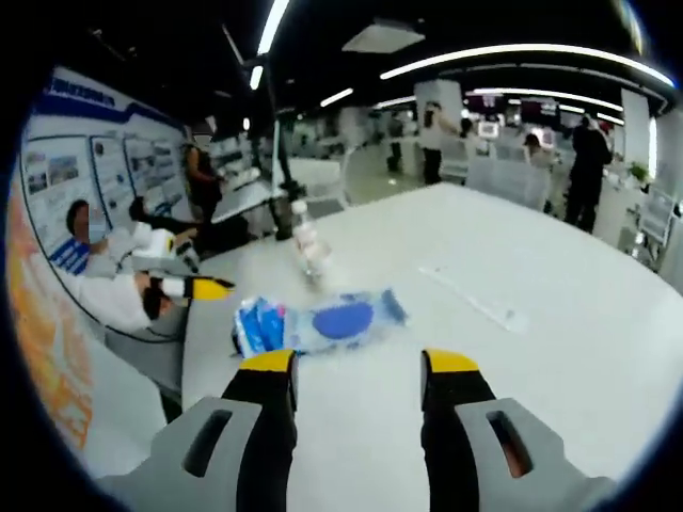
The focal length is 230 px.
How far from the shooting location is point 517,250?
1.613 ft

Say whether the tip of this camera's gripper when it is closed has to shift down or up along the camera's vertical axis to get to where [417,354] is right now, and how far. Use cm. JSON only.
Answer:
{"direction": "down", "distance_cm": 10.7}

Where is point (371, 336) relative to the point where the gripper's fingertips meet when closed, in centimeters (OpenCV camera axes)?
(1.8, 8.5, 21.9)

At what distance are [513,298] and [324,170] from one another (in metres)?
2.039

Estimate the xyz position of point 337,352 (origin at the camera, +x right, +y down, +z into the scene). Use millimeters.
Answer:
(-26, 167, 341)

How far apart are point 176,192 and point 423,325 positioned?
428.4 centimetres

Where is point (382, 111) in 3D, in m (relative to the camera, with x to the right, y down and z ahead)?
(0.586, -2.836, 3.991)

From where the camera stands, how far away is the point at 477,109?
102.64 inches

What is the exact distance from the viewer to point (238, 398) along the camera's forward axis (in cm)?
5.6

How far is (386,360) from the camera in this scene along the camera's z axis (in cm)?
31.7

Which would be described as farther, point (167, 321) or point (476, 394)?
point (167, 321)

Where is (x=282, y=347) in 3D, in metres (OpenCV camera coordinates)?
(-0.113, 0.154, 0.322)

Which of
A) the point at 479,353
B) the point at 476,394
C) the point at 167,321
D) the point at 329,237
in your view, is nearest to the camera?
the point at 476,394

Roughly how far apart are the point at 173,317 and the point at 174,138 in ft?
14.120

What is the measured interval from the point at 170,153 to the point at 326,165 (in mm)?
3247

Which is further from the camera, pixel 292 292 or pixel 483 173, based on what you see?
pixel 483 173

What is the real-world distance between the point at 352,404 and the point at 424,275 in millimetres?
313

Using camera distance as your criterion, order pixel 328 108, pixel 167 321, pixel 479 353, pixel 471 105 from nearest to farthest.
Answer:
pixel 479 353 < pixel 167 321 < pixel 471 105 < pixel 328 108

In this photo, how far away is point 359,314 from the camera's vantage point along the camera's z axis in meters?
0.395

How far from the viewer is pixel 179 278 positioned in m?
0.240

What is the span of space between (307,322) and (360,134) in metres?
4.680

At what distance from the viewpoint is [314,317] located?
402 millimetres

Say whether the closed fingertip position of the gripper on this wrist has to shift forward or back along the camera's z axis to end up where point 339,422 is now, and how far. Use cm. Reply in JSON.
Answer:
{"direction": "forward", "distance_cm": 10.7}

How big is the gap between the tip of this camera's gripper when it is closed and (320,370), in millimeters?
237

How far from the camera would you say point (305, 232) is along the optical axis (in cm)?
48.8

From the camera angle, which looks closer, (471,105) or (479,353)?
(479,353)

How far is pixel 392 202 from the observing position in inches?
35.79
